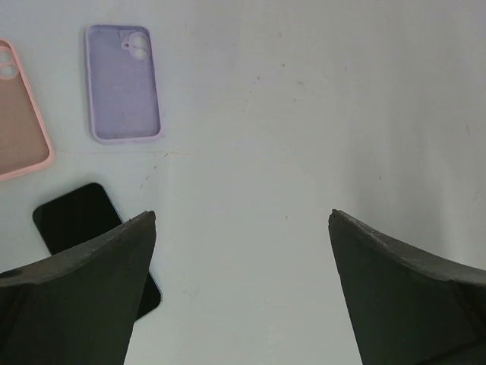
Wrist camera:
Is the salmon-pink phone case at (19, 122) offset to the right relative to the end effector?
a) No
b) Yes
-> a) No
Which is farther from the robot gripper's fingertips: the black phone at (77, 223), or the lilac phone case at (123, 84)?
a) the black phone
b) the lilac phone case
-> b) the lilac phone case
To get to the black phone at (77, 223), what vertical direction in the photo does the salmon-pink phone case at (19, 122) need to move in?
a) down
b) up
-> a) down
